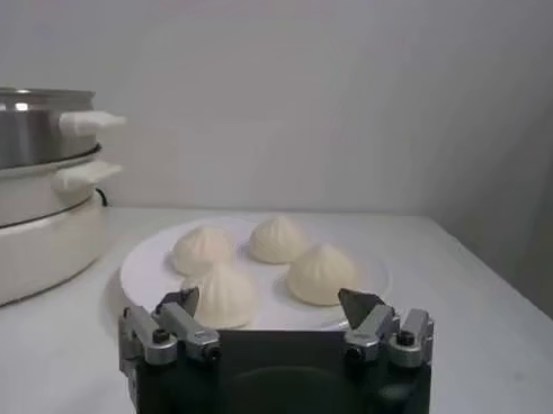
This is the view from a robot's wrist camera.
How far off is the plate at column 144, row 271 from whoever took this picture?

42.6cm

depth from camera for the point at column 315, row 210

68.9cm

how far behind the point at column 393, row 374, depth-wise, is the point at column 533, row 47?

45.7cm

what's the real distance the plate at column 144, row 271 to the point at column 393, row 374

34.5cm

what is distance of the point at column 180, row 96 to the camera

64.0cm

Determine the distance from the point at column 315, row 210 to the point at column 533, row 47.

42.7cm

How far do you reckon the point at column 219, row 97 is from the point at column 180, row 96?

6.8cm

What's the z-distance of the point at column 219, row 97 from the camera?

64.1cm

